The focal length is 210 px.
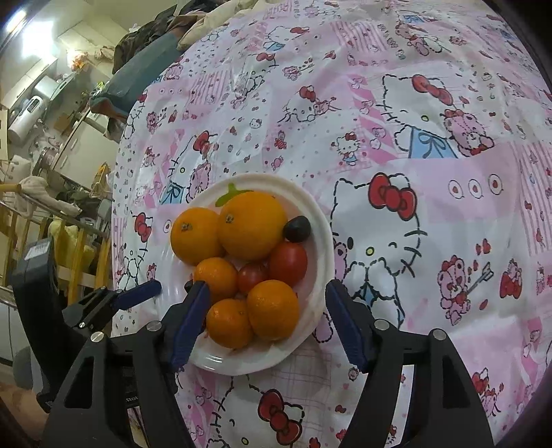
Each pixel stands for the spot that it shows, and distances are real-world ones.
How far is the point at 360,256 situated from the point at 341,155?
0.097 meters

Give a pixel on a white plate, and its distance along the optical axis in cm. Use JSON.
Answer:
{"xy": [320, 240], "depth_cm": 16.1}

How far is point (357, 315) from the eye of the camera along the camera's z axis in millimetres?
79

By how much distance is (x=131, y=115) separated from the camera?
359 mm

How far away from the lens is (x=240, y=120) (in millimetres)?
259

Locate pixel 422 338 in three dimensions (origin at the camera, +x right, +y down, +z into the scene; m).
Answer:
(0.063, 0.045, 0.061)

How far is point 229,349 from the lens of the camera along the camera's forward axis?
167mm

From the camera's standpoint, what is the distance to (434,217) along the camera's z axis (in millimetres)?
122

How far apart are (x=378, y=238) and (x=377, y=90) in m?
0.182

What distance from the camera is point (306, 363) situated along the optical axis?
0.142m

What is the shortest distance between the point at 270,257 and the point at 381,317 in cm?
9.8

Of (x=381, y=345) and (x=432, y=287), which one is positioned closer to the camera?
(x=381, y=345)

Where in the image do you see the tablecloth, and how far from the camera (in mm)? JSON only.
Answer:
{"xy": [431, 155], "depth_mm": 135}

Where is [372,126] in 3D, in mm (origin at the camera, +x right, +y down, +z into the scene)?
(104, -102, 175)

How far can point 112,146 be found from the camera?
1.909 metres

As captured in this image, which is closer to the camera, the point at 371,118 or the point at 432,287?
the point at 432,287

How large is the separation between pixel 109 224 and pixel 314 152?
195.3cm

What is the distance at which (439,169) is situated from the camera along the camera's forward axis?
0.128 metres
